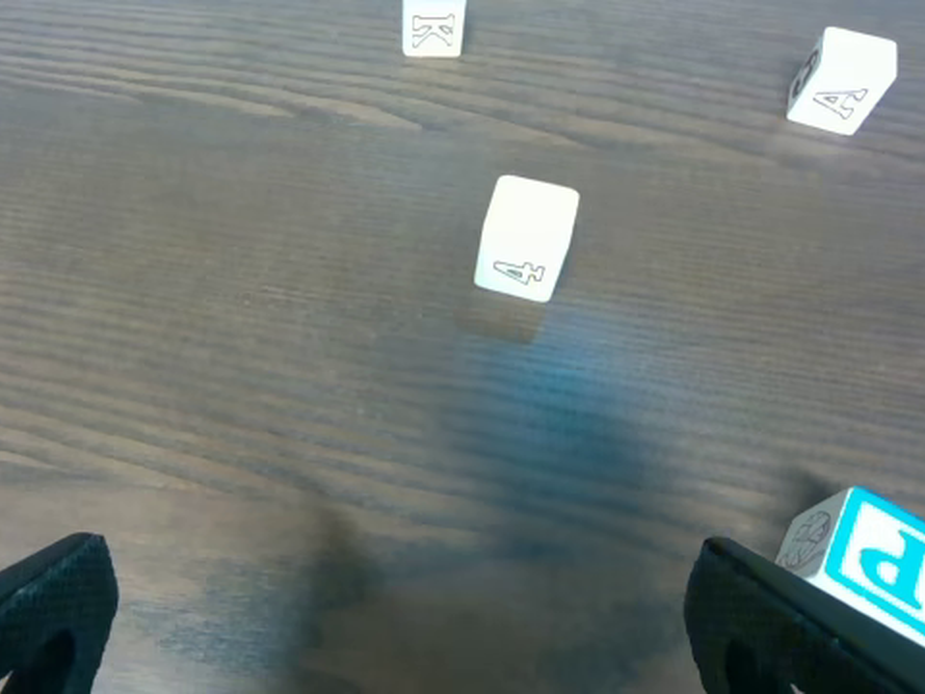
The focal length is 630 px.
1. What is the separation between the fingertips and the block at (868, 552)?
~136 mm.
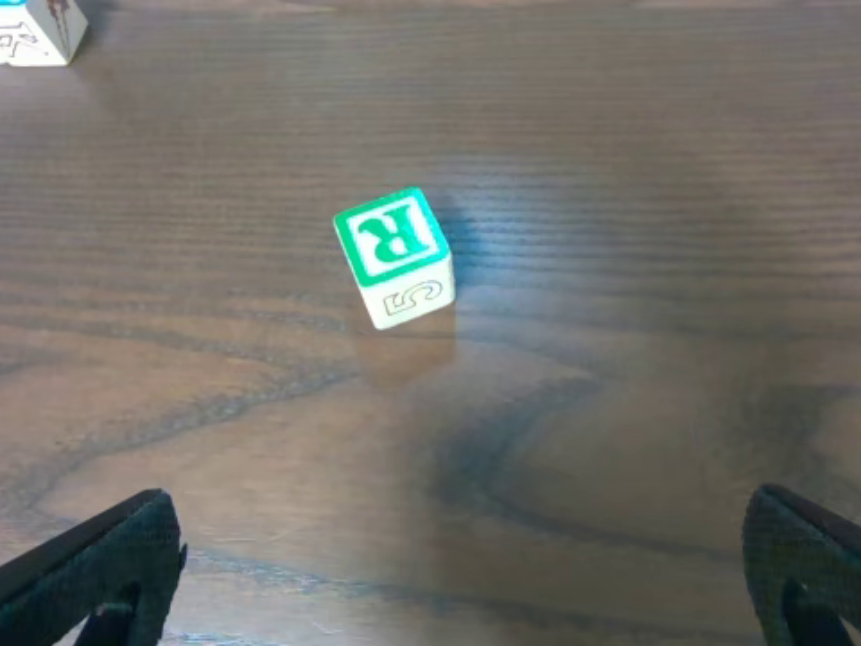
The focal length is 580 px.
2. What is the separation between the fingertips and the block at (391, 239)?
~106 mm.
